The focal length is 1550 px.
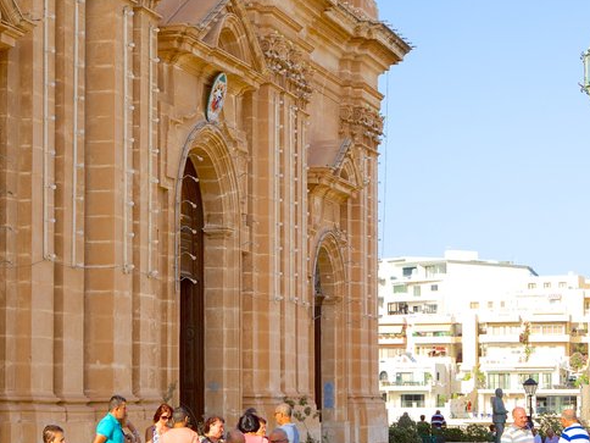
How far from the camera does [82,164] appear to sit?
909 inches

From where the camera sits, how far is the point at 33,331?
2127 centimetres

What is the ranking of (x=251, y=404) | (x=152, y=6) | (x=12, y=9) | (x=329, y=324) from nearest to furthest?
(x=12, y=9), (x=152, y=6), (x=251, y=404), (x=329, y=324)

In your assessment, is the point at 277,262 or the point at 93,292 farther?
the point at 277,262

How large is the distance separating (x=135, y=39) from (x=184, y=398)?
286 inches

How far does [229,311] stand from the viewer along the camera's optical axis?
2943 centimetres

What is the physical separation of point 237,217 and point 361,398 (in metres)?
10.2

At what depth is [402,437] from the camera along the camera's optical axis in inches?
1623

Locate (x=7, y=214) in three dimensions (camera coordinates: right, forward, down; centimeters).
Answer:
(-394, 2115, -10)

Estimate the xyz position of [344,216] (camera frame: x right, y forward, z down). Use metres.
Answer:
(1.23, 38.57, -0.12)

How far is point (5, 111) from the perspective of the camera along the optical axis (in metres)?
21.3

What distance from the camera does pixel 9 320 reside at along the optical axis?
2109cm

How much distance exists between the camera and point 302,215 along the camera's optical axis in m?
33.5

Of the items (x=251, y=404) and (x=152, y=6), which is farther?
(x=251, y=404)

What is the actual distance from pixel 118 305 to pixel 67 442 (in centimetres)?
248

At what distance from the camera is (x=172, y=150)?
26.7m

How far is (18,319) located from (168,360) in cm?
550

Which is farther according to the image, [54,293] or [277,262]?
[277,262]

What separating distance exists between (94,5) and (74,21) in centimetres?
87

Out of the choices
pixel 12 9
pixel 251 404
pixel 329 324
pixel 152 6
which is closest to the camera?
pixel 12 9

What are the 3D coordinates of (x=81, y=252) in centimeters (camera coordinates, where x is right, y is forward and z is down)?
(-318, 2288, 45)

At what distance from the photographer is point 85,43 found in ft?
77.2

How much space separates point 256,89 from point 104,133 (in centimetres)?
757
